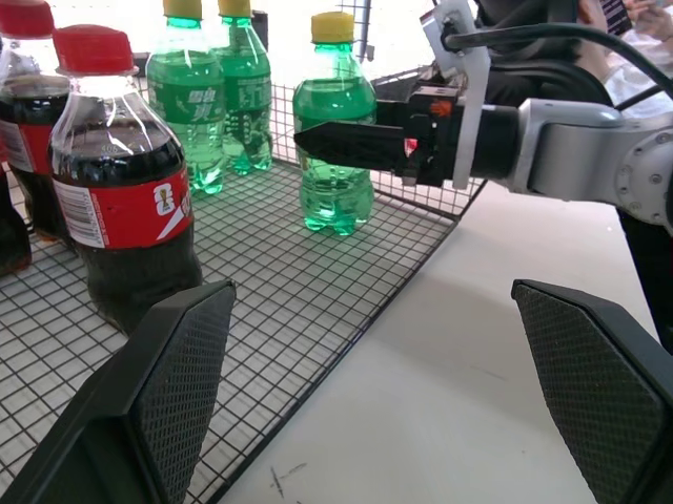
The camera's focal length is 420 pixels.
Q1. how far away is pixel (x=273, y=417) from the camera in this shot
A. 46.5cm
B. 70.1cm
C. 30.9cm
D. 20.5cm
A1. D. 20.5cm

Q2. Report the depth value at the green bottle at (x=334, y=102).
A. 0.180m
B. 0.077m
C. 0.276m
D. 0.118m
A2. C. 0.276m

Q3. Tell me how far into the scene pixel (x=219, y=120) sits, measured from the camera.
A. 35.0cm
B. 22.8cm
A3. A. 35.0cm

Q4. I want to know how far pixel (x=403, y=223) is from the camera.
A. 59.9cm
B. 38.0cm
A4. B. 38.0cm

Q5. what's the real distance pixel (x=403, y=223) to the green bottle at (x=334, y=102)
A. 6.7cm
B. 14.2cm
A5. B. 14.2cm

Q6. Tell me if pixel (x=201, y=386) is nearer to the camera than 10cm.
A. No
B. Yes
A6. B. Yes

